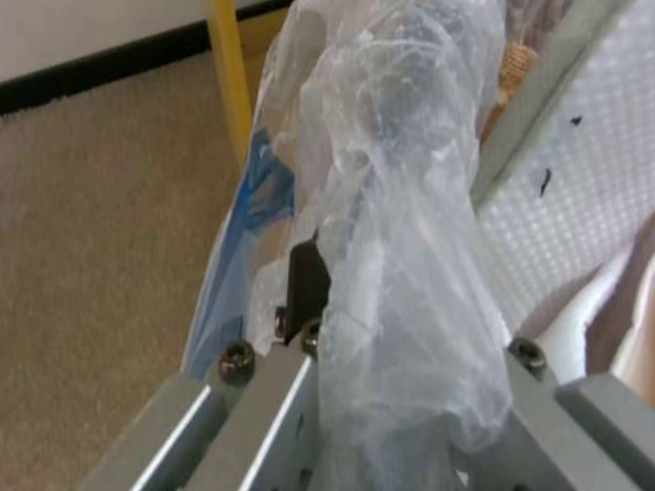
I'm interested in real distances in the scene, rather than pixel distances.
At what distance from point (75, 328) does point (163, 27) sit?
453 mm

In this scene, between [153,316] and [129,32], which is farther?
[129,32]

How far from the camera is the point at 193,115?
2.302 feet

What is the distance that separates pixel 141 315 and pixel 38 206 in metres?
0.26

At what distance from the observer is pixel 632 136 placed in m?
0.11

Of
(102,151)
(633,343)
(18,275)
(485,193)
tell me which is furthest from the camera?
(102,151)

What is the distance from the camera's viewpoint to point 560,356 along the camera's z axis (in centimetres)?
13.1

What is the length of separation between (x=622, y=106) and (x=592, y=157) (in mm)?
12

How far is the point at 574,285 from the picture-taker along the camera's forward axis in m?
0.14

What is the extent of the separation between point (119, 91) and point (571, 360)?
0.81m

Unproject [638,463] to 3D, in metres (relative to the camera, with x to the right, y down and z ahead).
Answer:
(0.053, 0.028, 0.071)

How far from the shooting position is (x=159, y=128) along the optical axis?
2.252 feet

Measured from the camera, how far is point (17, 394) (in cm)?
46.3

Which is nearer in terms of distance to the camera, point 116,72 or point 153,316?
point 153,316

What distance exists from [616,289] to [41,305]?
61.1 centimetres

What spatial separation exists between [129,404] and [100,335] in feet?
0.29

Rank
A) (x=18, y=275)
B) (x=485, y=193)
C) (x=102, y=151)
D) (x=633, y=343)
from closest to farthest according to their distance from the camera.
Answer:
(x=485, y=193)
(x=633, y=343)
(x=18, y=275)
(x=102, y=151)

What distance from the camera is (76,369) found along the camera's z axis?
47.7cm

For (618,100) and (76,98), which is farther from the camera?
(76,98)

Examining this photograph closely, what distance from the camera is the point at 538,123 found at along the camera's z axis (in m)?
0.10

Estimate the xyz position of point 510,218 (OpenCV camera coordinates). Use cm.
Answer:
(5.1, -0.6, 11.4)

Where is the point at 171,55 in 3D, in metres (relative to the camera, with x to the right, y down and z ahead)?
(-0.301, -0.276, 0.767)

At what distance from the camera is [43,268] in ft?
1.81
